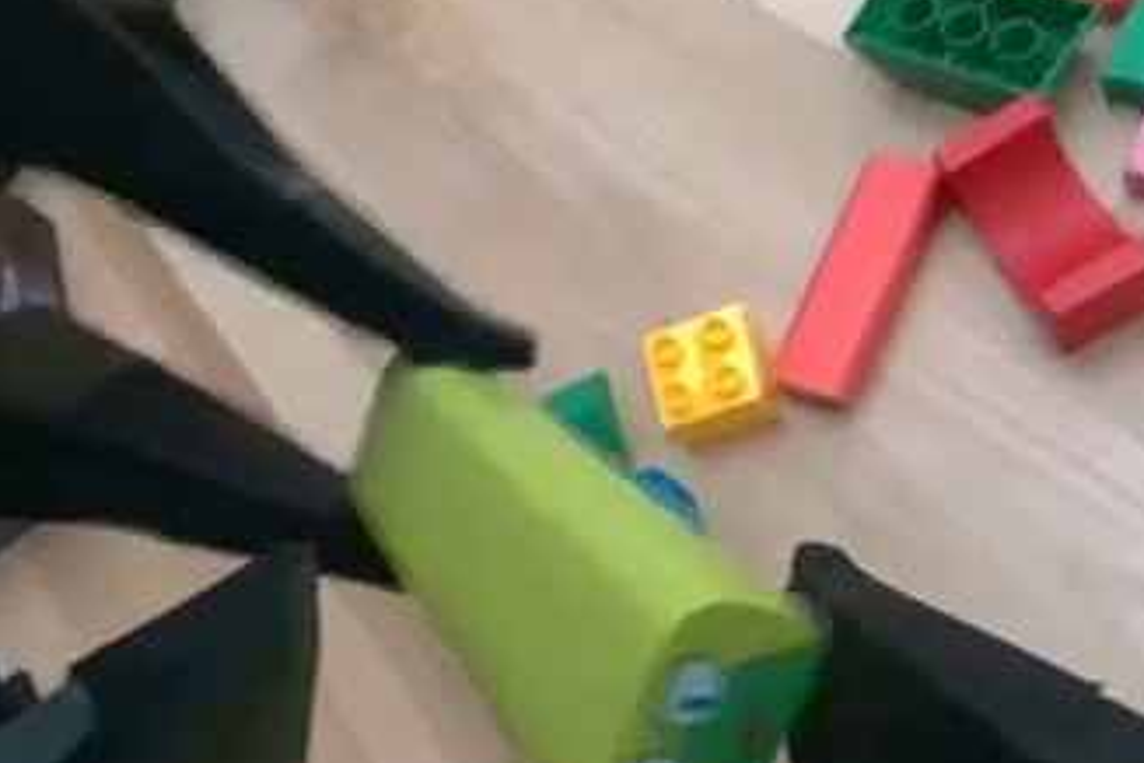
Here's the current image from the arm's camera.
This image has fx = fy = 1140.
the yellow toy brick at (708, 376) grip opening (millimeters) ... 36
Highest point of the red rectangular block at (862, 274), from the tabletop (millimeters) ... 15
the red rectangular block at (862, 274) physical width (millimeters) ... 26
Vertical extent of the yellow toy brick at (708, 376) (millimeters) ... 21
